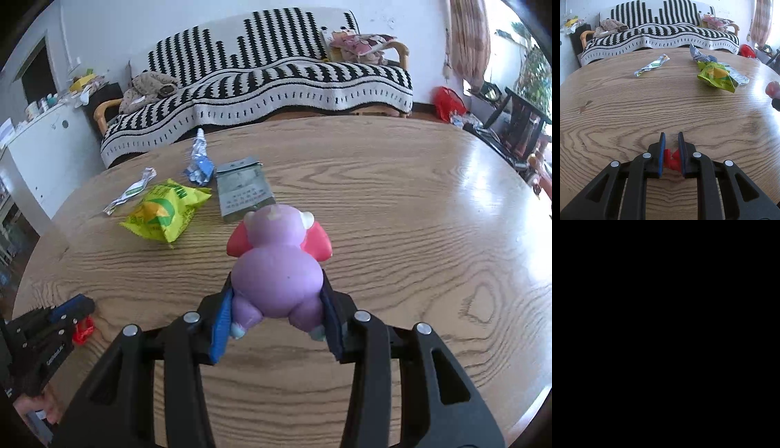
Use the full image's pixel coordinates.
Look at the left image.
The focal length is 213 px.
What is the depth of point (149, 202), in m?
0.18
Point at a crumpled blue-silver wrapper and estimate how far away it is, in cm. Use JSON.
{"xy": [200, 165], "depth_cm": 24.2}
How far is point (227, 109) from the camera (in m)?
0.78
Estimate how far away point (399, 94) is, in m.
0.75
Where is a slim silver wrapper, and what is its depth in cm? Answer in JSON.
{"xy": [132, 189], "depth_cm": 28.8}
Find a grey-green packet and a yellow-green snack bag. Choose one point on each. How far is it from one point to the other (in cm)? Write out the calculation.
Grey-green packet: pixel (243, 192), depth: about 22.3 cm
Yellow-green snack bag: pixel (165, 214), depth: about 18.2 cm
Offset across the image: about 7.4 cm
Depth offset = 22.3 - 18.2 = 4.1 cm
Distance = sqrt(offset across the image^2 + depth offset^2) = sqrt(7.4^2 + 4.1^2) = 8.5 cm
